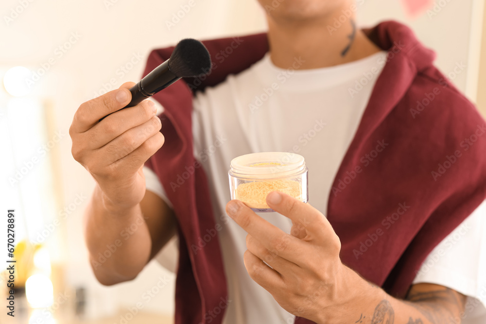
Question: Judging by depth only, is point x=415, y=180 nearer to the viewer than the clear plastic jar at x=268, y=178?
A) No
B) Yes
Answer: A)

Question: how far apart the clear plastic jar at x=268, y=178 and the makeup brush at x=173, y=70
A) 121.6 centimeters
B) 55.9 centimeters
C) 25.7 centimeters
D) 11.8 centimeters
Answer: D)

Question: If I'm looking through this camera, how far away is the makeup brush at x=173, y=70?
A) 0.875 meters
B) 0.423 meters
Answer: B)

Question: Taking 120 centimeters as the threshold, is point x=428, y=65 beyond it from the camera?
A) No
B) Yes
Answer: A)

